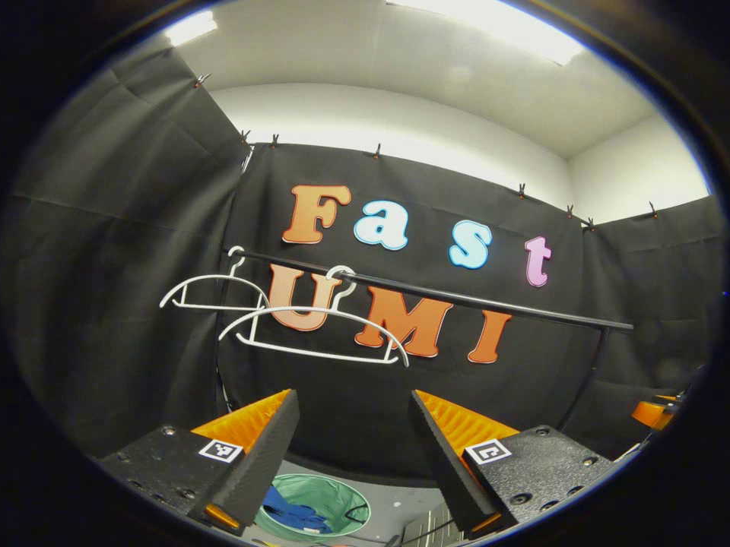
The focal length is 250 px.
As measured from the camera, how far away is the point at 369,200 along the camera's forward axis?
100.2cm

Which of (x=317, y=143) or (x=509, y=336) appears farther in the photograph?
(x=317, y=143)

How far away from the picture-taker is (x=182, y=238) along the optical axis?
33.06 inches

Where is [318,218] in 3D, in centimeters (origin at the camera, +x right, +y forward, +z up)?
(-20.5, 103.3, 27.6)

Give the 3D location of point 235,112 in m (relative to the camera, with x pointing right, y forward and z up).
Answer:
(-0.955, 1.238, 1.374)

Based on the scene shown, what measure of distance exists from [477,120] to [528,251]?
875 mm

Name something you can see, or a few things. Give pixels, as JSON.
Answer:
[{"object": "blue clothes", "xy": [291, 513]}, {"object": "rail", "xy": [451, 296]}, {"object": "green laundry hamper", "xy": [344, 497]}]

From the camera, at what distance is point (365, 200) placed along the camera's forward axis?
100.6cm

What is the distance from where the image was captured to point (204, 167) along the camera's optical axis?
0.878m

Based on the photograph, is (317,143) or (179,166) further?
(317,143)

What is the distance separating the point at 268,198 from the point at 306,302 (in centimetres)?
60.8

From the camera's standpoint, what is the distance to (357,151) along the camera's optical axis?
1.045m

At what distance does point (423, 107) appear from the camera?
104.7 cm

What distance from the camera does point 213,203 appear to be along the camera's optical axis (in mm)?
998

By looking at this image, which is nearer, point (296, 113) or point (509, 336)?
point (509, 336)

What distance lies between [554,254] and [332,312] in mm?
924

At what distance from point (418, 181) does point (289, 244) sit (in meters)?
0.649

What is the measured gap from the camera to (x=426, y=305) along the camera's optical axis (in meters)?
0.882
